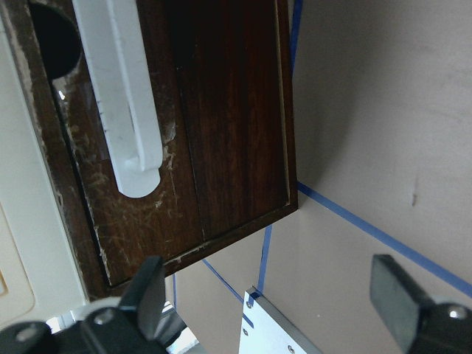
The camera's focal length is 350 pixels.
Along the approach vector, what's the offset from the TCP to the white handle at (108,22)? (Unit: cm)
=> Still 5.9 cm.
I'd like to know the vertical offset, gripper frame, from my fingers' line to the white handle. (Unit: cm)
=> Move 11.6 cm up.
For alignment with the white handle, is a left correction of the hand required? True or false?
=> True
